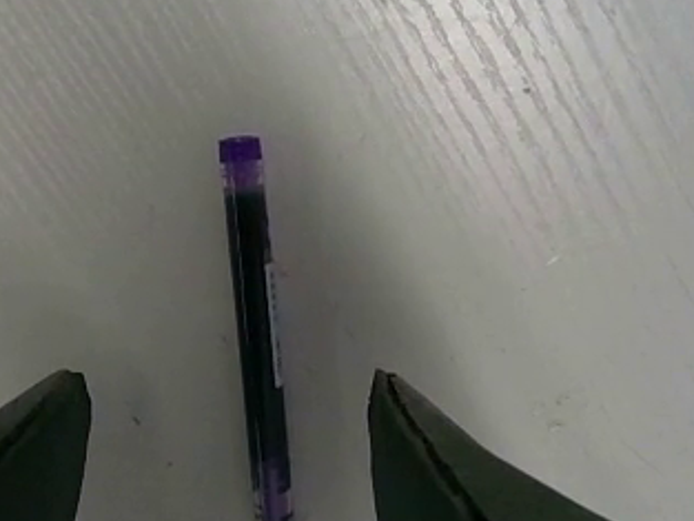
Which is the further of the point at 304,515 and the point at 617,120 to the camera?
the point at 304,515

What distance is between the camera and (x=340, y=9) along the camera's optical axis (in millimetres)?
190

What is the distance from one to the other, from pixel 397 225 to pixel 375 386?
0.122 feet

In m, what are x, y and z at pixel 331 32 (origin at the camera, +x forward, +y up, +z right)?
(0.191, 0.049, -0.004)

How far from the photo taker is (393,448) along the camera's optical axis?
5.02 inches

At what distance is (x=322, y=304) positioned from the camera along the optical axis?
205 mm

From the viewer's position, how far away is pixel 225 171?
0.194 meters

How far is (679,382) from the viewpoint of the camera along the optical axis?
211 mm

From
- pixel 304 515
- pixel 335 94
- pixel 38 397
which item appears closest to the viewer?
pixel 38 397

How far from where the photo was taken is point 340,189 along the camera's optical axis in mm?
199

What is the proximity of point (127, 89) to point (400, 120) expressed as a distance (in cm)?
6.1

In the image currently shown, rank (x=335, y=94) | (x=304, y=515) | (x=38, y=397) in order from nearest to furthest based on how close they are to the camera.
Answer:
1. (x=38, y=397)
2. (x=335, y=94)
3. (x=304, y=515)

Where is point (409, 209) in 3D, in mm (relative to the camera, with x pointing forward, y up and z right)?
(200, 11, 14)

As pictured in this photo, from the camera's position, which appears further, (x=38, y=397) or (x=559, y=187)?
(x=559, y=187)

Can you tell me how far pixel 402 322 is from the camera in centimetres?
20.6

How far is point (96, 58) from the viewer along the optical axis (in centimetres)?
19.1

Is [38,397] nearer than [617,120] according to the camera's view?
Yes

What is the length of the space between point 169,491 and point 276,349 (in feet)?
0.158

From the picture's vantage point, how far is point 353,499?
0.216 metres

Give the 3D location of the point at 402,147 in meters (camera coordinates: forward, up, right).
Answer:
(0.197, 0.025, 0.012)

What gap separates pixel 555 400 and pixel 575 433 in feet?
0.033

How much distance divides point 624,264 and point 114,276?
0.118 meters

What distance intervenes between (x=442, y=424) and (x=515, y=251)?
9.1 cm
